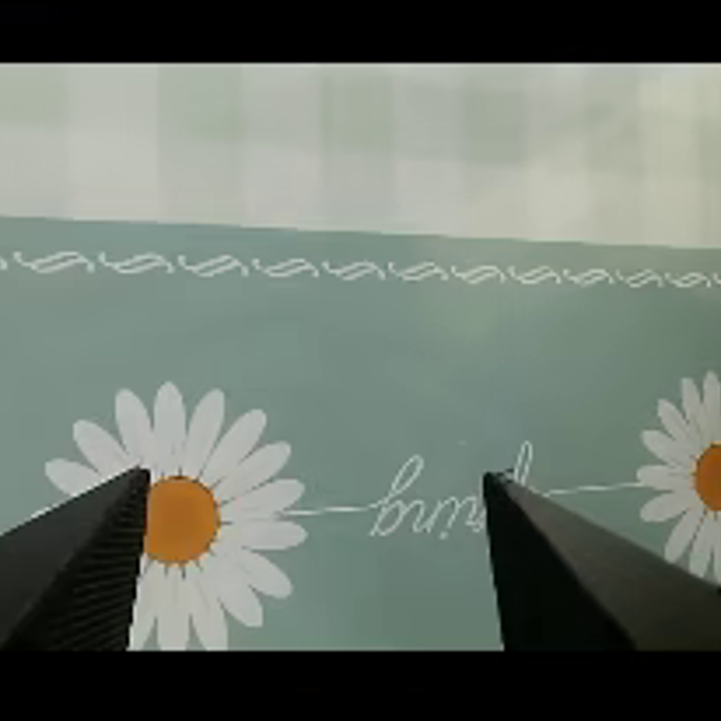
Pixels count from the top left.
Query: Hey, which is nearer the camera, the surface at (393, 218) or the surface at (124, 267)?
Result: The surface at (124, 267)
Query: How far is the surface at (708, 397) from me, looking through this camera?
Result: Roughly 492 millimeters
Query: Need depth of the surface at (264, 393) from the camera.
Result: Roughly 385 millimeters
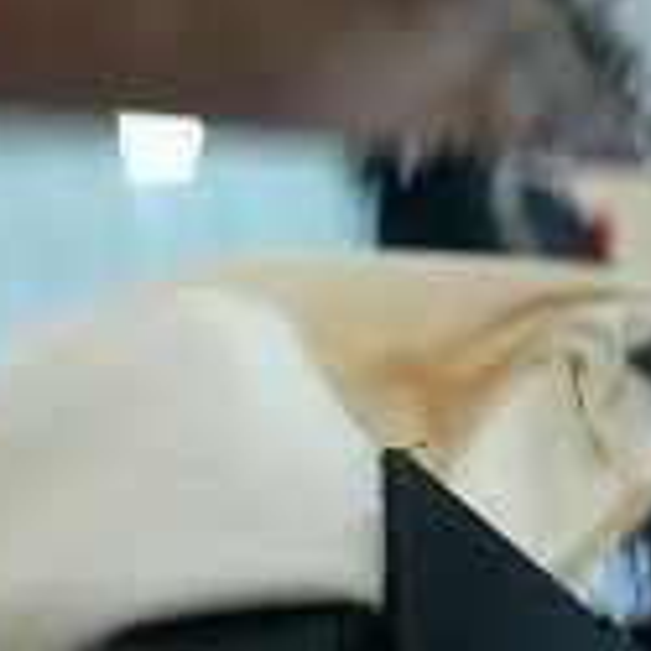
Query: Hey, which is nearer the camera, the surface at (216, 70) or the surface at (158, 236)?
Result: The surface at (158, 236)
Query: How far is the surface at (268, 91) from me, looking through this camera?
Result: Roughly 1272 millimeters
Query: Need depth of the surface at (231, 236) from the camera.
Result: Roughly 1043 millimeters
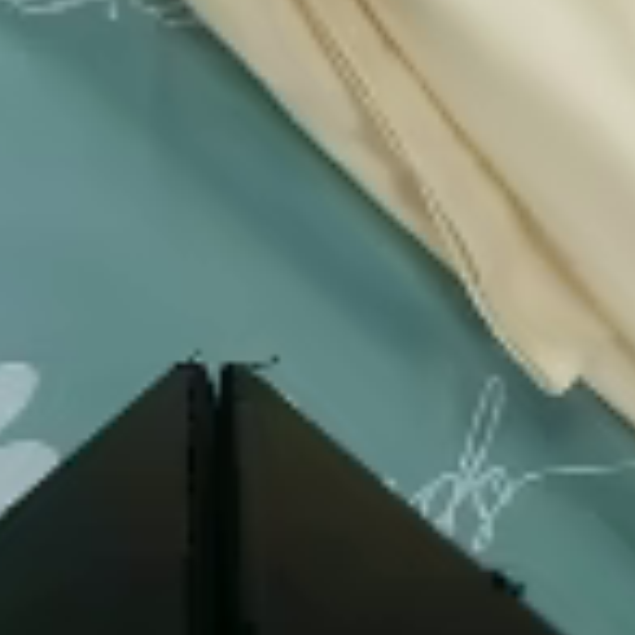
Query: Hey, which is nearer the camera, the surface at (87, 152) or the surface at (463, 443)?
Result: The surface at (87, 152)
Query: How far is the surface at (294, 346) from me, looking through this camera?
Result: Roughly 380 millimeters
Query: Need depth of the surface at (437, 29) from the camera.
Result: Roughly 355 millimeters
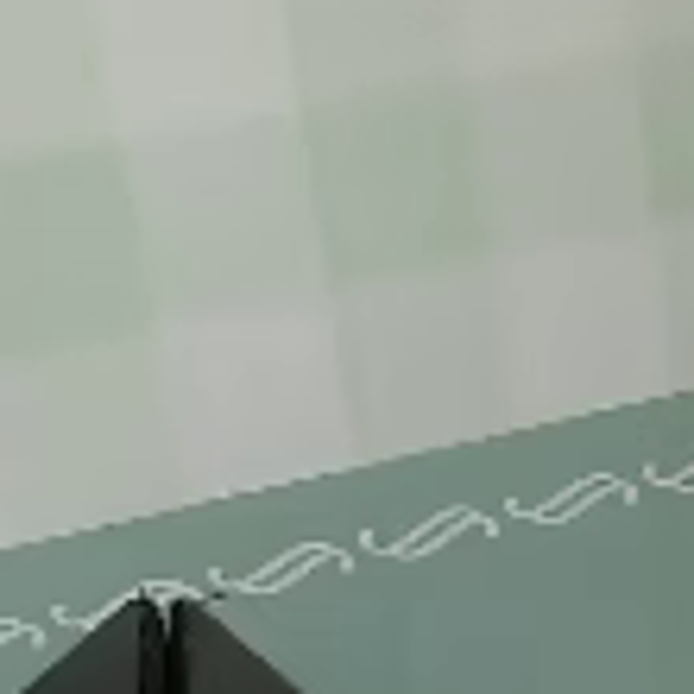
Query: How far is the surface at (501, 41) from me, looking through this camera?
Result: Roughly 342 millimeters
Query: Need depth of the surface at (305, 123) from the camera.
Result: Roughly 328 millimeters
